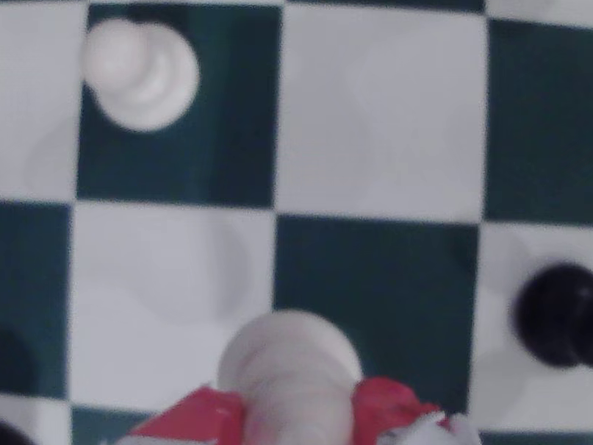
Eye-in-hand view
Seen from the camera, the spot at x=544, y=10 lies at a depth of 16 cm.
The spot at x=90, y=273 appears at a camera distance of 16 cm.
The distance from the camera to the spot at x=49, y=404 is 16 cm.
